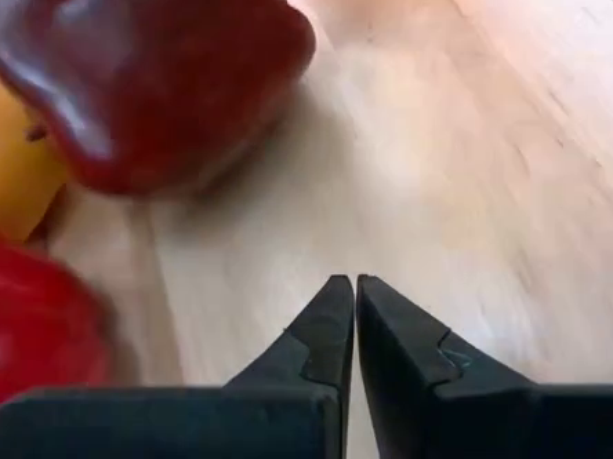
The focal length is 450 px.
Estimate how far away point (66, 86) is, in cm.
10.5
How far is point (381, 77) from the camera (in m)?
0.16
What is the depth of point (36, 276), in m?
0.12
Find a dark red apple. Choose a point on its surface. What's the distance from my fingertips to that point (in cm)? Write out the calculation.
Where the fingertips would meet: pixel (354, 292), depth ~ 11.0 cm
Dark red apple: pixel (151, 53), depth ~ 10.6 cm
Ahead = object depth - fingertip depth = 10.6 - 11.0 = -0.4 cm
Right of the fingertips ~ -4.9 cm
Down from the fingertips ~ -5.8 cm
Straight-line distance = sqrt(ahead**2 + right**2 + down**2) = sqrt((-0.4)**2 + (-4.9)**2 + (-5.8)**2) = 7.6 cm
